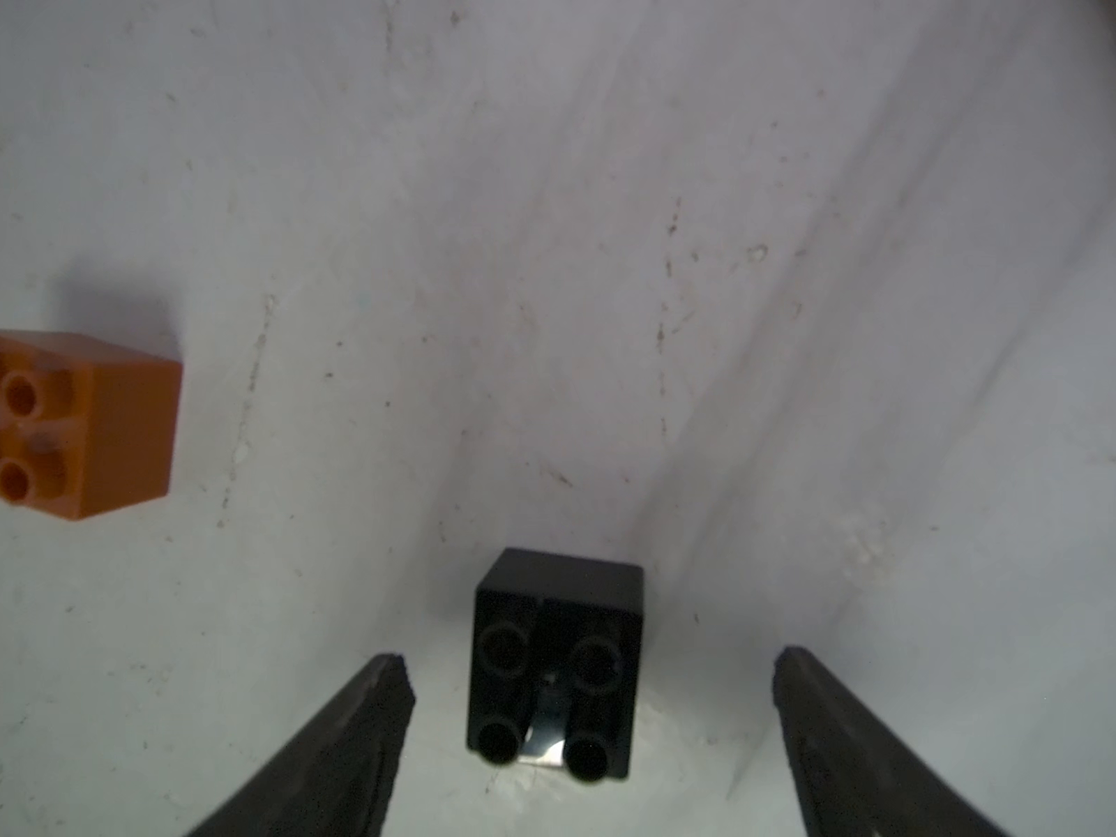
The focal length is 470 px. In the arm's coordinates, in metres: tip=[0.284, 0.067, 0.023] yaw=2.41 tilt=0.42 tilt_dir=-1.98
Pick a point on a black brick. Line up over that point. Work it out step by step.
Black brick: at (555, 666)
Spot straight below the gripper: (589, 677)
Error right in the picture ≈ -0.005 m
Error up in the picture ≈ 0.007 m
Picture right, in the arm's axes = (cos(yaw), sin(yaw)) = (cos(2.41), sin(2.41)) = (-0.744, 0.668)
Picture up, in the arm's axes = (-sin(yaw), cos(yaw)) = (-0.668, -0.744)
Move = error right · picture right + error up · picture up = -0.005 · (-0.744, 0.668) + 0.007 · (-0.668, -0.744) = (-0.001, -0.009) m
Target = tip + move = (0.284, 0.067) + (-0.001, -0.009) = (0.283, 0.058) m
Distance to move = √((-0.001)² + (-0.009)²) = 0.009 m
Lined up before the move (within 0.02 m)? 0.009 < 0.02, so yes
